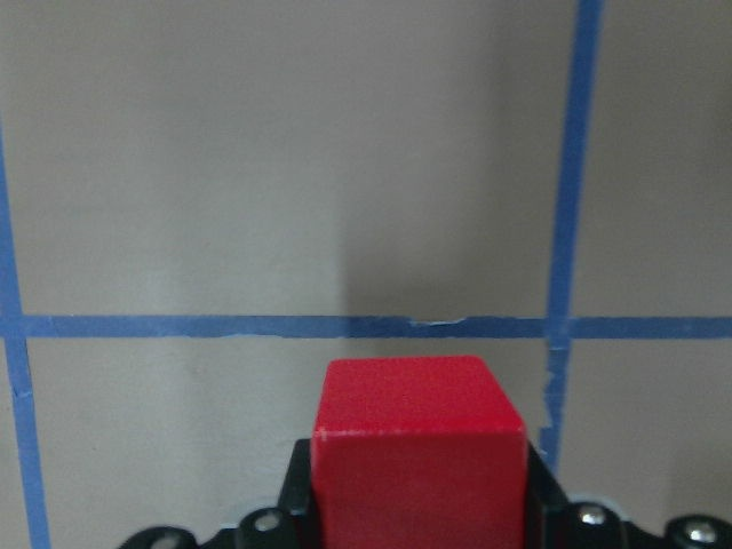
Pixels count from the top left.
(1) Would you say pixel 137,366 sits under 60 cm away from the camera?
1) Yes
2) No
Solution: 1)
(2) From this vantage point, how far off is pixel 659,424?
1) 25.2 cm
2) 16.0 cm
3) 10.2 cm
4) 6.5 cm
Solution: 1)
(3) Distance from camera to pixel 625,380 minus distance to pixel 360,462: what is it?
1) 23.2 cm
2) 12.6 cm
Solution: 2)
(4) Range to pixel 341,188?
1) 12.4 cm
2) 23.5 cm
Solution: 2)
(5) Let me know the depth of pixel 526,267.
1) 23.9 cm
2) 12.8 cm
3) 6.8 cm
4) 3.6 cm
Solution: 1)
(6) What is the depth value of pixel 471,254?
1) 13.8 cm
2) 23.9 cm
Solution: 2)
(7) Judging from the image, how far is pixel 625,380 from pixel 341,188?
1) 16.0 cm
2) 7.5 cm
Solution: 1)
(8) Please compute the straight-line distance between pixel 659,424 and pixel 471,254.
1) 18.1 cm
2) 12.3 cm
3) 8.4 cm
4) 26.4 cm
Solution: 2)
